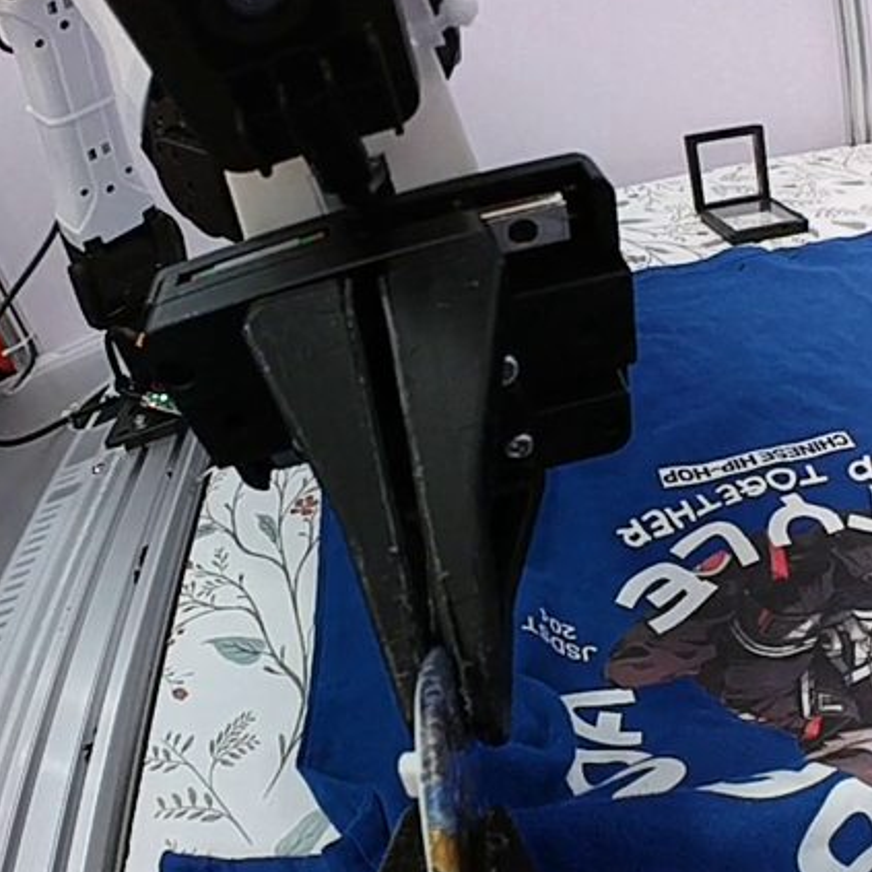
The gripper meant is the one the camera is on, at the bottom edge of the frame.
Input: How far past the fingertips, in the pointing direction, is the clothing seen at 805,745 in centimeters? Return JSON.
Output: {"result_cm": 7.0}
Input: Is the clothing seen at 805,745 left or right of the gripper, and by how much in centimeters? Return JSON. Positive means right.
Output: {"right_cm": 10.8}
